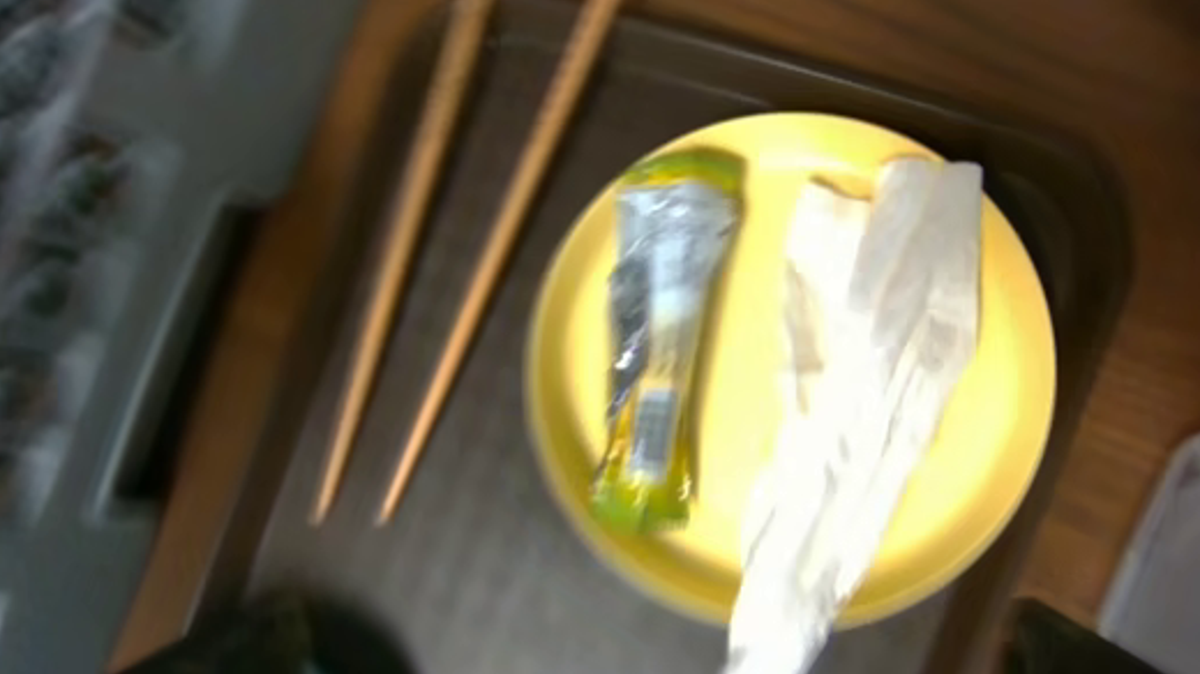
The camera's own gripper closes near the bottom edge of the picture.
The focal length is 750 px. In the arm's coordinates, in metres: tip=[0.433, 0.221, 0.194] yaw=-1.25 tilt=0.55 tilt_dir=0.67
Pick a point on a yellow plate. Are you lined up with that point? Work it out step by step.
Yellow plate: pixel (795, 146)
Where the gripper would land: (746, 529)
Offset right in the image: about 0.019 m
Offset up in the image: about 0.141 m
Image right, in the arm's axes = (cos(yaw), sin(yaw)) = (cos(-1.25), sin(-1.25)) = (0.315, -0.949)
Image up, in the arm's axes = (-sin(yaw), cos(yaw)) = (0.949, 0.315)
Move = offset right * image right + offset up * image up = 0.019 * (0.315, -0.949) + 0.141 * (0.949, 0.315) = (0.140, 0.026) m
Goal = tip + move = (0.433, 0.221) + (0.140, 0.026) = (0.573, 0.247) m
Length of the move = sqrt(0.140^2 + 0.026^2) = 0.142 m
Lined up (within 0.02 m)? 0.142 >= 0.02, so no
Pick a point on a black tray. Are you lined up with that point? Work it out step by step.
Black tray: pixel (568, 670)
Where the gripper would land: (746, 529)
Offset right in the image: about -0.072 m
Offset up in the image: about -0.059 m
Image right, in the arm's axes = (cos(yaw), sin(yaw)) = (cos(-1.25), sin(-1.25)) = (0.315, -0.949)
Image up, in the arm's axes = (-sin(yaw), cos(yaw)) = (0.949, 0.315)
Move = offset right * image right + offset up * image up = -0.072 * (0.315, -0.949) + (-0.059) * (0.949, 0.315) = (-0.079, 0.050) m
Goal = tip + move = (0.433, 0.221) + (-0.079, 0.050) = (0.354, 0.271) m
Length of the move = sqrt((-0.079)^2 + 0.050^2) = 0.093 m
Lined up (within 0.02 m)? 0.093 >= 0.02, so no
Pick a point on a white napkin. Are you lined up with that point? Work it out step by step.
White napkin: pixel (882, 261)
Where the gripper would land: (746, 529)
Offset right in the image: about 0.049 m
Offset up in the image: about 0.096 m
Image right, in the arm's axes = (cos(yaw), sin(yaw)) = (cos(-1.25), sin(-1.25)) = (0.315, -0.949)
Image up, in the arm's axes = (-sin(yaw), cos(yaw)) = (0.949, 0.315)
Move = offset right * image right + offset up * image up = 0.049 * (0.315, -0.949) + 0.096 * (0.949, 0.315) = (0.107, -0.016) m
Goal = tip + move = (0.433, 0.221) + (0.107, -0.016) = (0.540, 0.205) m
Length of the move = sqrt(0.107^2 + (-0.016)^2) = 0.108 m
Lined up (within 0.02 m)? 0.108 >= 0.02, so no
